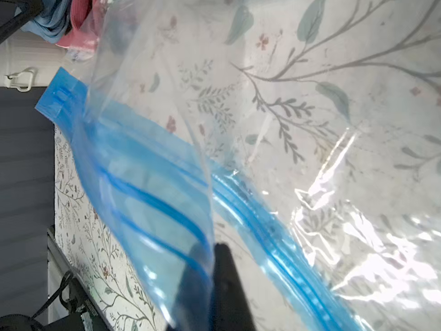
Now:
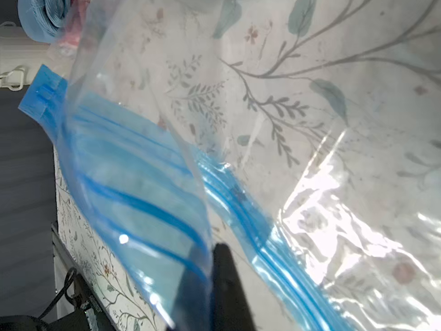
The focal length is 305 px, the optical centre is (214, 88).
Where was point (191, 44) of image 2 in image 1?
[203, 49]
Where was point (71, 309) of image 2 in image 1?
[64, 313]
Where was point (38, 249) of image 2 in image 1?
[32, 254]
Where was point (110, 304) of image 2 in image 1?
[107, 307]
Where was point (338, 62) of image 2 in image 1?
[342, 66]
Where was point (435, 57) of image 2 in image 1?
[428, 62]
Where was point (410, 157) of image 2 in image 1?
[405, 151]
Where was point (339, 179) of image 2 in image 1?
[341, 172]
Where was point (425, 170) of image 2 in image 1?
[419, 162]
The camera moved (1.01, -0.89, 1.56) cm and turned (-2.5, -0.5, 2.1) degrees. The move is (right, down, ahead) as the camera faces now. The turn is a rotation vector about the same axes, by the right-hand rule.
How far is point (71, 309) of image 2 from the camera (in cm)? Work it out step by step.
Match in image 1: (64, 313)
Lens distortion: small, but non-square pixels can throw off triangulation
Depth by eye ≈ 52.9 cm
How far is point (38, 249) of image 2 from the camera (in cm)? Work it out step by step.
Match in image 1: (32, 254)
Lens distortion: small, but non-square pixels can throw off triangulation
Depth by eye ≈ 68.7 cm
